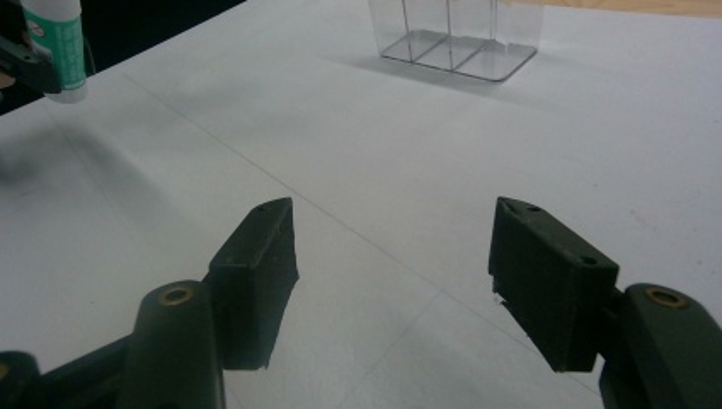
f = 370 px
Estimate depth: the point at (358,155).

24.9 cm

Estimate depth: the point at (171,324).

6.0 cm

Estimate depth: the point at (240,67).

39.9 cm

